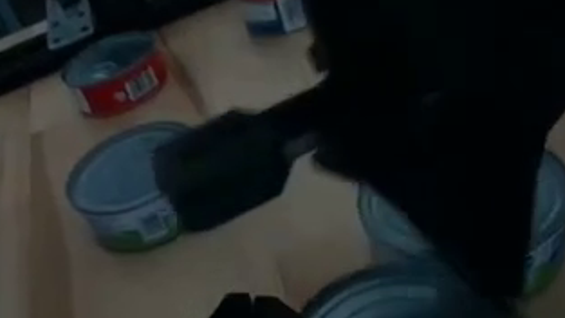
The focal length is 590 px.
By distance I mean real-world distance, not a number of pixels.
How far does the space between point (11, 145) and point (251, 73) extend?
0.690 ft

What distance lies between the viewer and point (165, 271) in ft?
1.00

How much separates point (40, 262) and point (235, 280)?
0.13 meters

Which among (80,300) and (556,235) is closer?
(556,235)

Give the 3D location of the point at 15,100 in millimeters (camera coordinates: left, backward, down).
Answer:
(260, -549, -58)

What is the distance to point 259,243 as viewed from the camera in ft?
1.01

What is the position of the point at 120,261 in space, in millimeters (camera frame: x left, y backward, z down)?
(93, -321, 58)

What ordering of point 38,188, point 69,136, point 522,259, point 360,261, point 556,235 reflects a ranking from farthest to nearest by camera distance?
1. point 69,136
2. point 38,188
3. point 360,261
4. point 556,235
5. point 522,259

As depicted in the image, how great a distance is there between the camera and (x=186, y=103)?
453mm

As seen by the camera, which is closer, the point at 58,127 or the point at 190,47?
the point at 58,127

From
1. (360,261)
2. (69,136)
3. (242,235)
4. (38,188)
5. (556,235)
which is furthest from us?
(69,136)

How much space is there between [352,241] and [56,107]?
13.04 inches

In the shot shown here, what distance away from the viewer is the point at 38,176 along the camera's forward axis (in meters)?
0.42

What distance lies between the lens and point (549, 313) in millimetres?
237

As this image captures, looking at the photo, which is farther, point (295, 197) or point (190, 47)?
point (190, 47)

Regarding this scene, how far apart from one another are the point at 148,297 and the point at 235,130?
0.16 metres

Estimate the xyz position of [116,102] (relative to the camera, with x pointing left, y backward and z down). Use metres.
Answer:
(0.132, -0.459, -0.045)

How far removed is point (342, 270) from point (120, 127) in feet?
0.80

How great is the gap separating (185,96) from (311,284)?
0.767 ft

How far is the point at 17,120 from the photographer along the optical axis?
51.0cm

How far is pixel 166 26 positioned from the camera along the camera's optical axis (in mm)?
594

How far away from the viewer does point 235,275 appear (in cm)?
29.1

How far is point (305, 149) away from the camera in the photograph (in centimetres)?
17.1
